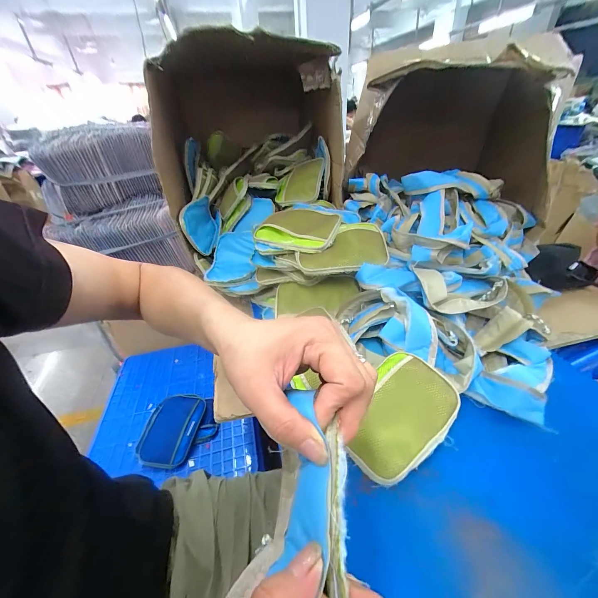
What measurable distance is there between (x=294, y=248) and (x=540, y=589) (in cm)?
58.0

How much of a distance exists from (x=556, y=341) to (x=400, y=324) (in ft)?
1.30

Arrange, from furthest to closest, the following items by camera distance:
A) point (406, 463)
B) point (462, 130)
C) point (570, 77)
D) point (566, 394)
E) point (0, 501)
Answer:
point (462, 130) → point (570, 77) → point (566, 394) → point (406, 463) → point (0, 501)

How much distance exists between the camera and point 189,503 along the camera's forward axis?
0.38 meters

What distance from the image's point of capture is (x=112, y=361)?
4.608ft

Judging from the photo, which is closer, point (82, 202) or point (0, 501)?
point (0, 501)

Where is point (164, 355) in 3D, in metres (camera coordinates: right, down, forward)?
(-0.511, 0.214, 1.054)

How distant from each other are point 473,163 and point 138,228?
4.086 feet

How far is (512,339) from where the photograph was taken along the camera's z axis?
0.53 metres

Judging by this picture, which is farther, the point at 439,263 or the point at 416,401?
the point at 439,263

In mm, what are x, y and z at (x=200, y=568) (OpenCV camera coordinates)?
(-116, 315, 325)

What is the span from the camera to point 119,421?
2.793 feet

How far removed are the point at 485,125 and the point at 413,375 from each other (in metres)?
0.93

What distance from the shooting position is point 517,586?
0.949 ft

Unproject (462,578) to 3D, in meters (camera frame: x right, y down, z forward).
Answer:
(0.175, 0.299, 0.297)

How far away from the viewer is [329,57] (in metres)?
0.63

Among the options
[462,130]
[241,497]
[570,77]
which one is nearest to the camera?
[241,497]

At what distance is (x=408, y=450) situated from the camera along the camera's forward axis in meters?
0.38

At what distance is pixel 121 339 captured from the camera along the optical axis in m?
1.06

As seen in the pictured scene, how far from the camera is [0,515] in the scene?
0.17 metres

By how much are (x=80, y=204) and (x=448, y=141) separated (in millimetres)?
1330

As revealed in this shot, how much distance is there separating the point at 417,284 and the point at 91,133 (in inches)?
45.50
